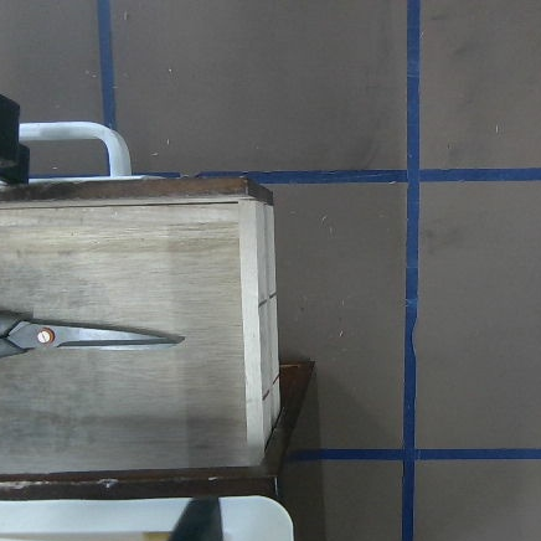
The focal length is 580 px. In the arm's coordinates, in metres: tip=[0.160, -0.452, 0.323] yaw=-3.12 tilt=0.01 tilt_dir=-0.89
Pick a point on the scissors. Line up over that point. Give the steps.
Scissors: pixel (62, 336)
Where the gripper would land: (371, 331)
Error right in the image ≈ -0.158 m
Error up in the image ≈ 0.030 m
Image right, in the arm's axes = (cos(yaw), sin(yaw)) = (cos(-3.12), sin(-3.12)) = (-1.000, -0.022)
Image up, in the arm's axes = (-sin(yaw), cos(yaw)) = (0.022, -1.000)
Move = error right × image right + error up × image up = -0.158 × (-1.000, -0.022) + 0.030 × (0.022, -1.000) = (0.159, -0.027) m
Target = tip + move = (0.160, -0.452) + (0.159, -0.027) = (0.319, -0.479) m
Distance to move = √(0.159² + (-0.027)²) = 0.161 m
Lined up already (within 0.02 m)? 0.161 ≥ 0.02, so no
